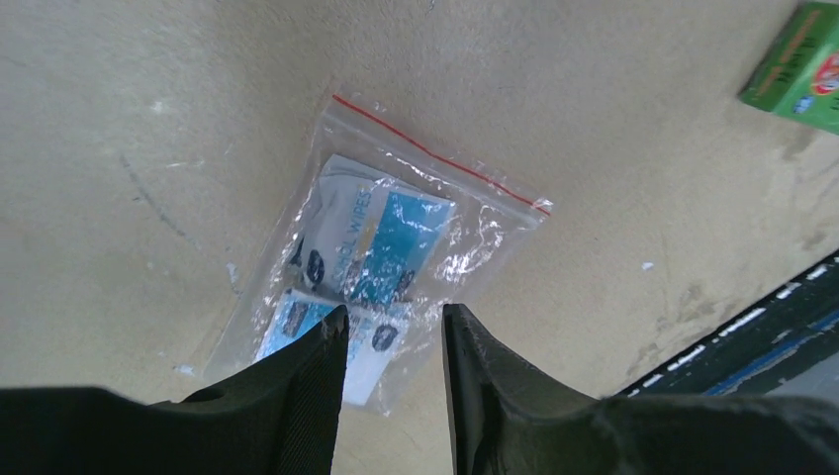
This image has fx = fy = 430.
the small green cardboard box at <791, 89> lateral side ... right
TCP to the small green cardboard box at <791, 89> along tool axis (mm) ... 53
